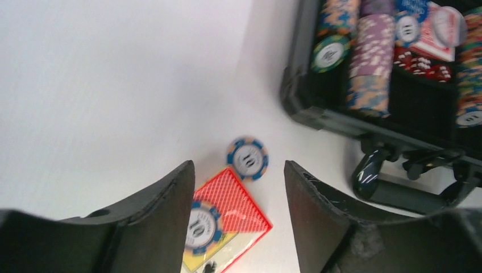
### my fingertips and the blue-and-white poker chip seen at <246, 152>, less than 0.042 m apart? Answer yes or no.
No.

### my fingertips and the red die seen at <439, 74>, less than 0.4 m apart? Answer yes or no.
Yes.

